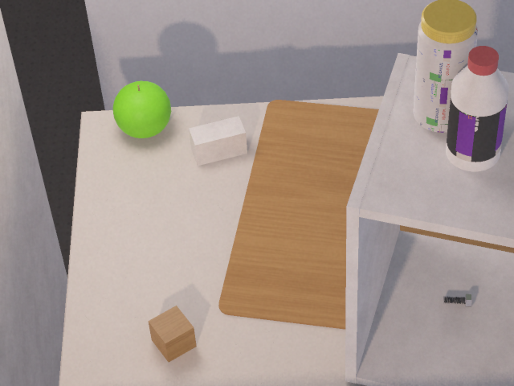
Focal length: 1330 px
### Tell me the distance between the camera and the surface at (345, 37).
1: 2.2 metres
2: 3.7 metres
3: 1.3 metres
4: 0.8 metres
1: 2.2 metres

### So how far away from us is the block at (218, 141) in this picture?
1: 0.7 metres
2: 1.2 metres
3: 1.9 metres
3: 1.9 metres

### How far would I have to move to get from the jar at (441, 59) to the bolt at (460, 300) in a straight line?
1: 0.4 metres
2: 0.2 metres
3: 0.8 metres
1: 0.4 metres

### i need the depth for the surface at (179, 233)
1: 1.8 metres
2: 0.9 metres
1: 1.8 metres

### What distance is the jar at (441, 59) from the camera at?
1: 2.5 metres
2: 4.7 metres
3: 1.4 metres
3: 1.4 metres

